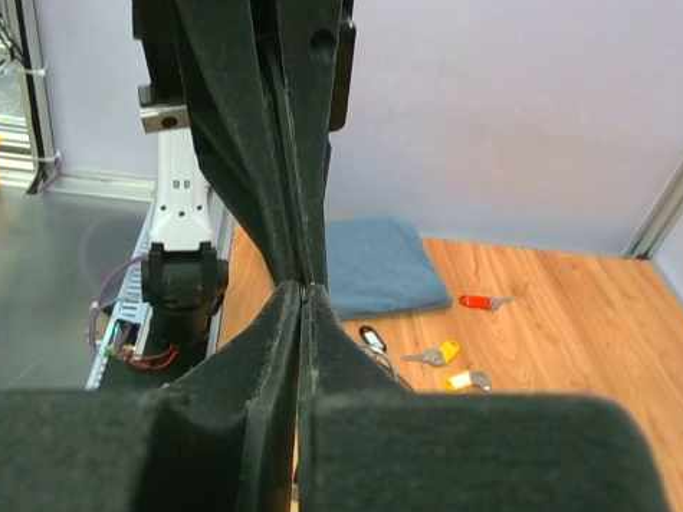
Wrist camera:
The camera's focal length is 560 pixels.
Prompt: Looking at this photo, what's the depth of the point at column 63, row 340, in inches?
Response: About 24.8 in.

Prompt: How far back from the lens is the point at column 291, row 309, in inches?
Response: About 4.8 in.

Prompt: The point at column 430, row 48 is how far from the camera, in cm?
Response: About 77.1 cm.

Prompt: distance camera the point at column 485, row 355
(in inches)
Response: About 29.1 in.

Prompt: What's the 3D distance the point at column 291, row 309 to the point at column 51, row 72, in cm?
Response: About 79.3 cm.

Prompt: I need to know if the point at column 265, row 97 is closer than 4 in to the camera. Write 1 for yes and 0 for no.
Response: 0

